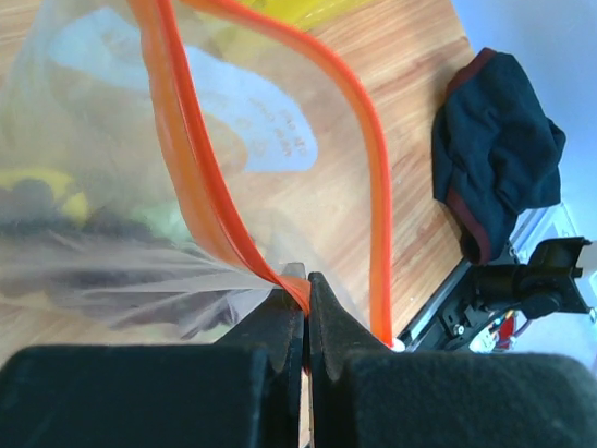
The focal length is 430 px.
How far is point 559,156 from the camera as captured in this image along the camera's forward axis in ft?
1.778

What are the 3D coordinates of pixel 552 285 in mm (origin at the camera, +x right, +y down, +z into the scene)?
(293, 70, 480)

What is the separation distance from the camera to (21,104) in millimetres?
305

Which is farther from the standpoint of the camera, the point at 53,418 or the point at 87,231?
the point at 87,231

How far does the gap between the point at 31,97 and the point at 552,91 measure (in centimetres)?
72.6

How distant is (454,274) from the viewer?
57.2 centimetres

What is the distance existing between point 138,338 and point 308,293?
0.865 ft

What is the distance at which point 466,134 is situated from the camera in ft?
1.809

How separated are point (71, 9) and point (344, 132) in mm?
287

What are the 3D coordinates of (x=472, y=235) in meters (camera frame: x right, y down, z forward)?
(0.240, 0.017, 0.580)

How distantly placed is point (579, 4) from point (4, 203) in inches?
29.18

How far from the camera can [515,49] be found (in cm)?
68.3

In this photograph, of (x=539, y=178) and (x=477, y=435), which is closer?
(x=477, y=435)

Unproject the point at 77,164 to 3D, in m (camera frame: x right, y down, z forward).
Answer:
(-0.161, -0.044, 0.311)

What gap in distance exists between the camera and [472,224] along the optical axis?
0.552 metres

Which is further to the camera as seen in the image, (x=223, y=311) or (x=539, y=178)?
(x=539, y=178)

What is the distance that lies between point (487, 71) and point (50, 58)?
0.493 metres

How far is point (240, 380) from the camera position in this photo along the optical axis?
3.5cm

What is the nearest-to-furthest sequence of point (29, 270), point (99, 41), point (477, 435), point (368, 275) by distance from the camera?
point (477, 435), point (29, 270), point (99, 41), point (368, 275)

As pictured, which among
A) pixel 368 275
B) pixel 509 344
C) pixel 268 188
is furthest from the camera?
pixel 509 344

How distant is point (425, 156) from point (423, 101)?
0.079m

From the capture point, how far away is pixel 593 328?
2.576 ft

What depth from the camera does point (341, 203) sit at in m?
0.478
